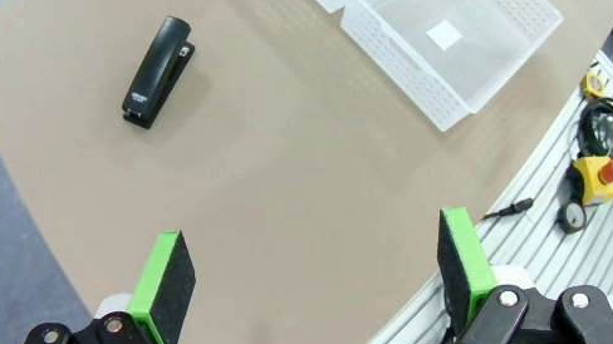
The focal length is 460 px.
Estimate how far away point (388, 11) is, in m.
0.614
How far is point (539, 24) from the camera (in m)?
0.609
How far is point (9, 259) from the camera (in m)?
1.172
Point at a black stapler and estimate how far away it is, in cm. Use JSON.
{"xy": [168, 54], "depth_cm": 46.8}
